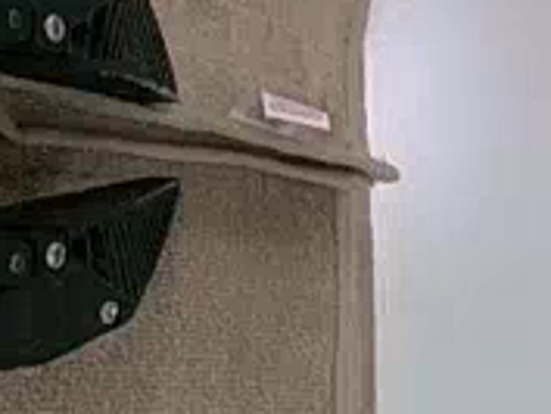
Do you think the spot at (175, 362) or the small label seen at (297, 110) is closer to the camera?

The spot at (175, 362).

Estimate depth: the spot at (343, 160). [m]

About 0.268 m.

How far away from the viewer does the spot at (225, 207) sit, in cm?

About 25.7 cm.

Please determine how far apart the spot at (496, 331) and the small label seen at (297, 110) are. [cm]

About 14.4 cm.

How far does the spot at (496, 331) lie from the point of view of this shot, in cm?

About 31.9 cm.

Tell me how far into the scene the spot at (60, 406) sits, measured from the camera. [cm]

About 22.0 cm.

